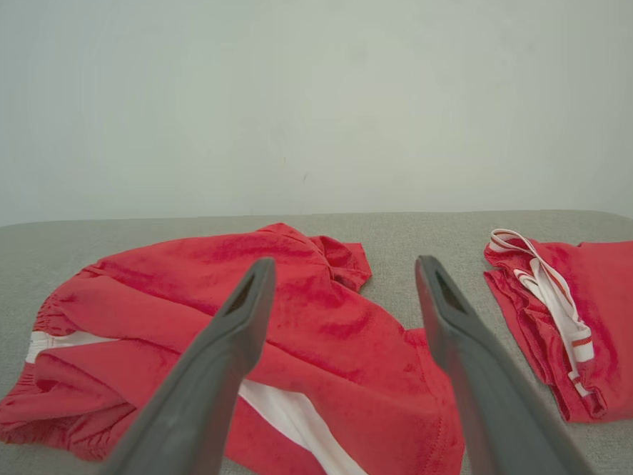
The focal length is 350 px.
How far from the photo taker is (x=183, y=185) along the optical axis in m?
0.726

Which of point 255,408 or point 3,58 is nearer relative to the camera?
point 255,408

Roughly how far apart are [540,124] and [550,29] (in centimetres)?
14.1

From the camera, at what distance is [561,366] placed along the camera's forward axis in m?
0.209

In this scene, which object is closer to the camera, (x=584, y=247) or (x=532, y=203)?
(x=584, y=247)

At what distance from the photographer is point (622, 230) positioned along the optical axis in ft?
1.336

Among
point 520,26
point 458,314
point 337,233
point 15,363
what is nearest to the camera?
point 458,314

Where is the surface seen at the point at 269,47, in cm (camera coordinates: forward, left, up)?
(59.2, 7.5, 30.8)

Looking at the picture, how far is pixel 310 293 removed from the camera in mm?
258

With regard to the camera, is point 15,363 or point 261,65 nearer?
point 15,363

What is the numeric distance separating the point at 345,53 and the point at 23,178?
707mm

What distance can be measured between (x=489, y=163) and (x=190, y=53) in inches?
21.52

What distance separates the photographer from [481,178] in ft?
2.028

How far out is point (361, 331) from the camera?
0.244 meters

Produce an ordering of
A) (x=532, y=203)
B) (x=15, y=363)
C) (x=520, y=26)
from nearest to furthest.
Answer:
(x=15, y=363), (x=520, y=26), (x=532, y=203)

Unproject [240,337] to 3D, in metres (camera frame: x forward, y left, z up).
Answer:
(0.084, 0.018, -0.024)

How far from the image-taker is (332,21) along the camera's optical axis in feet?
1.834

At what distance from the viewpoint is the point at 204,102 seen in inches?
25.54

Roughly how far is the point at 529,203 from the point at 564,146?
0.377 ft

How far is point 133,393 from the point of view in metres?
0.198

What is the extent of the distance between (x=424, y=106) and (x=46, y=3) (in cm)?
65.1

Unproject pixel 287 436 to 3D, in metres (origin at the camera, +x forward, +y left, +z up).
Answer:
(0.191, 0.016, -0.112)

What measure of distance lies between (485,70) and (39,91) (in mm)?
790
